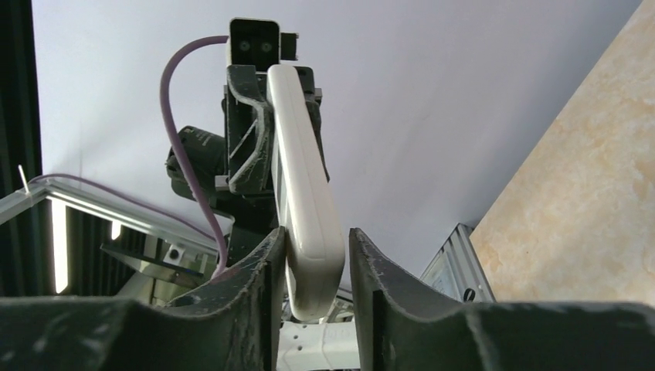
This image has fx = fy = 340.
[request] Which has more distance from the camera: point [590, 59] or point [636, 155]?
[reply] Point [590, 59].
[request] How far is point [622, 83] from me, looking through this camera?
[reply] 0.442 meters.
[request] What is the distance between the camera and point [410, 151]?
[reply] 0.657 meters.
[request] Which one is farther, camera-wise: point [184, 159] or point [28, 230]?
[reply] Point [28, 230].
